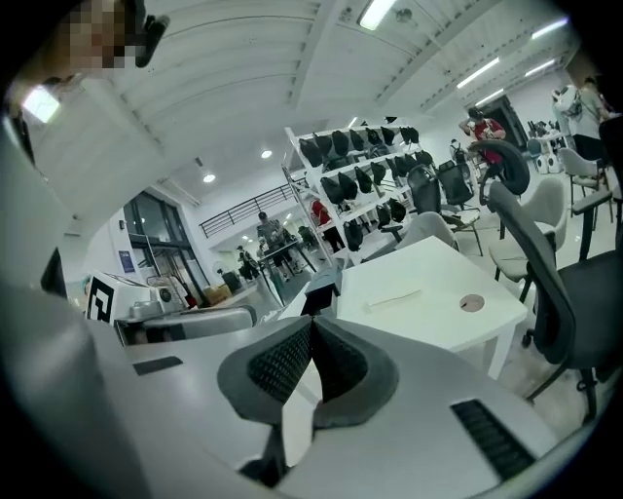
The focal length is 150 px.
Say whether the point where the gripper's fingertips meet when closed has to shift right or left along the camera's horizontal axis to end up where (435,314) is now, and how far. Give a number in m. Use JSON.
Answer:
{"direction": "right", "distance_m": 0.304}

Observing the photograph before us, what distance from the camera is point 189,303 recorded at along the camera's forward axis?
9.779 ft

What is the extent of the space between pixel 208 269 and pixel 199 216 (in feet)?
8.79

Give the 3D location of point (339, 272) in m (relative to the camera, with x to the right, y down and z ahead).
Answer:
(0.139, 0.144, 0.763)

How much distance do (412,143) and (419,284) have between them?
248.4 centimetres

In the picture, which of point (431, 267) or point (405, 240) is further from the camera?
point (405, 240)

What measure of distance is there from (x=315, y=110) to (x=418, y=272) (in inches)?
115.14

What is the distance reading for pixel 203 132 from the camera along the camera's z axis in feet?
4.80

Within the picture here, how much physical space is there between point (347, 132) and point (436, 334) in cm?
177.8

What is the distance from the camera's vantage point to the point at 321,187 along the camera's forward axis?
1214mm

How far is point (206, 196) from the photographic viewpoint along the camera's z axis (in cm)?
610.4

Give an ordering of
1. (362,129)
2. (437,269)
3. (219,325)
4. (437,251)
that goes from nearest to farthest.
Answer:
(219,325)
(437,269)
(437,251)
(362,129)

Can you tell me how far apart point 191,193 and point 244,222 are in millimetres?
2852

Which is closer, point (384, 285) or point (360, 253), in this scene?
point (384, 285)

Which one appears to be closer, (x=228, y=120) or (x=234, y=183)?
(x=228, y=120)

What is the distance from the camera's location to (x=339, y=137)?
1.22m

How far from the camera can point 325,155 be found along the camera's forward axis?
4.103 ft

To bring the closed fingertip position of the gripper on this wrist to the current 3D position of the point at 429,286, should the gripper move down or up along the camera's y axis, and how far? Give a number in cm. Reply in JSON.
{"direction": "down", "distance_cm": 7.3}

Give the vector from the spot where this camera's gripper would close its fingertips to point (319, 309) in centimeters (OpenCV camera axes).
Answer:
(3.5, 20.8, 46.4)

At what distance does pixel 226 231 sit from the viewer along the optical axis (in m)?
6.39

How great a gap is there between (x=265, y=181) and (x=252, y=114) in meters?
5.40

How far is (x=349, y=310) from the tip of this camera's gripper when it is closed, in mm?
438

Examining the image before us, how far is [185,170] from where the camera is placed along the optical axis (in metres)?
3.94

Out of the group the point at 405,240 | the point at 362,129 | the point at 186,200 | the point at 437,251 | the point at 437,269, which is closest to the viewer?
the point at 437,269

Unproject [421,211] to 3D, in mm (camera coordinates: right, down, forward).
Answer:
(902, -282, 1044)

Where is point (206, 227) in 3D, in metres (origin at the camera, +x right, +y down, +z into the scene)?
(-5.106, -0.845, 6.209)

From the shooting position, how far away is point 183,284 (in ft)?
12.29
